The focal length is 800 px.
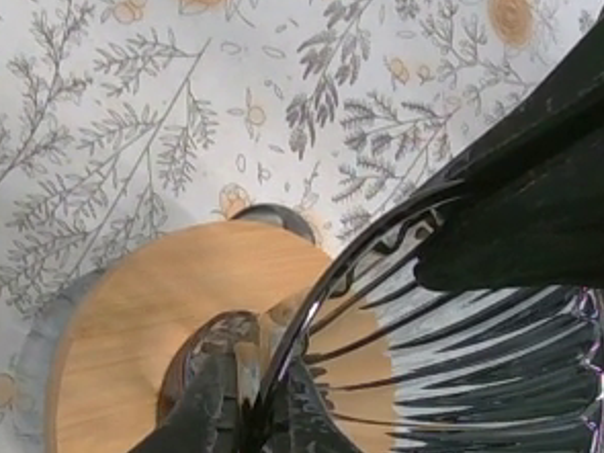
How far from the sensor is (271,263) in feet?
0.83

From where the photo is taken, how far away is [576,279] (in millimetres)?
160

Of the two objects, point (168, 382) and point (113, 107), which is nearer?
point (168, 382)

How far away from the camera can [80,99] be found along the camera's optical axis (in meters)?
0.34

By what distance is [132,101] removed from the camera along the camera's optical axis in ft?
1.15

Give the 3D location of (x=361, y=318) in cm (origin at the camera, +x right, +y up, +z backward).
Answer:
(1.4, -2.3, -19.6)

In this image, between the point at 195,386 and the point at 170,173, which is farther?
the point at 170,173

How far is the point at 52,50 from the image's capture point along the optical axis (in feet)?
1.09

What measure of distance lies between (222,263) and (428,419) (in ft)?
0.25

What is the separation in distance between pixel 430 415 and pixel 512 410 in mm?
21

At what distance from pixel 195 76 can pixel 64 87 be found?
64 millimetres

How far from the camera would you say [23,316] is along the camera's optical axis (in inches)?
12.22

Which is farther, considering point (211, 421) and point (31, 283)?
point (31, 283)

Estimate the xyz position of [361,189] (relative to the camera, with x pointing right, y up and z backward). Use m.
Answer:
(0.030, 0.019, -0.421)

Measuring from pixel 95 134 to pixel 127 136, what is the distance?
0.01m

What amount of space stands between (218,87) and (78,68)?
6.8cm

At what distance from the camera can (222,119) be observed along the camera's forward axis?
0.38 metres

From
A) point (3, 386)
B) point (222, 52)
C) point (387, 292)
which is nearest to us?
point (387, 292)

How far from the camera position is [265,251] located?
25.1 cm

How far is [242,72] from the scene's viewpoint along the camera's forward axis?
38.7 cm

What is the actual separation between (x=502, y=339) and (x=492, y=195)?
0.06 metres

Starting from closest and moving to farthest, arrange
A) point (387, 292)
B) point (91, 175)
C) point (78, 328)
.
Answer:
point (387, 292), point (78, 328), point (91, 175)

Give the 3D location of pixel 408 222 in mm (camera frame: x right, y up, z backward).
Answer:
(21, 1, -161)
